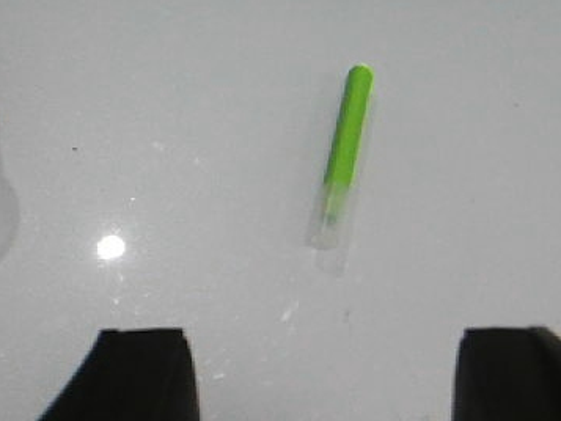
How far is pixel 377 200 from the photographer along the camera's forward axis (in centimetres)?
43.4

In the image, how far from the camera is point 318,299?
0.397m

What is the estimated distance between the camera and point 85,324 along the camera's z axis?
0.384 meters

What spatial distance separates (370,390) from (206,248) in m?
0.112

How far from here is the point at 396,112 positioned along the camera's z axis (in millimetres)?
473

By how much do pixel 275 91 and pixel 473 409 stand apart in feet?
1.282

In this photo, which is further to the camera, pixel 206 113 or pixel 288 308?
pixel 206 113

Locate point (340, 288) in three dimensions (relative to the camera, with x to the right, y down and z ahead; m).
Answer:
(0.031, 0.040, 0.401)

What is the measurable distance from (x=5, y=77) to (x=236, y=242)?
0.604 feet

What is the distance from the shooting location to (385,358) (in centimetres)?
37.9

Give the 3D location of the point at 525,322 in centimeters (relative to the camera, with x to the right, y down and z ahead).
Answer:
(12.5, 5.7, 39.3)

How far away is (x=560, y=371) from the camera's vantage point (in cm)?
9.7

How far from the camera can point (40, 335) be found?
0.380 meters

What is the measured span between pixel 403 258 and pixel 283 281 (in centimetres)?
6.6

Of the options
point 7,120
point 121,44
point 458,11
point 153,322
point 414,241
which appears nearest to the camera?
point 153,322

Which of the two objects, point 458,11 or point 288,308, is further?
point 458,11

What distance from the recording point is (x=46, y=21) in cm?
50.5

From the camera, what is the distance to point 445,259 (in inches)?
16.26

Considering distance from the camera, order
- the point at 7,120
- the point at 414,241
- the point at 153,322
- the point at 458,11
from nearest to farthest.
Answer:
the point at 153,322 < the point at 414,241 < the point at 7,120 < the point at 458,11

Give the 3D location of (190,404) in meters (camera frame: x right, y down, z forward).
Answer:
(-0.012, 0.027, 0.108)

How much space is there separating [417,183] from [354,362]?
0.118 meters

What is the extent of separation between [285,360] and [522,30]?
11.47 inches

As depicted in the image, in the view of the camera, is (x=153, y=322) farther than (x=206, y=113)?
No
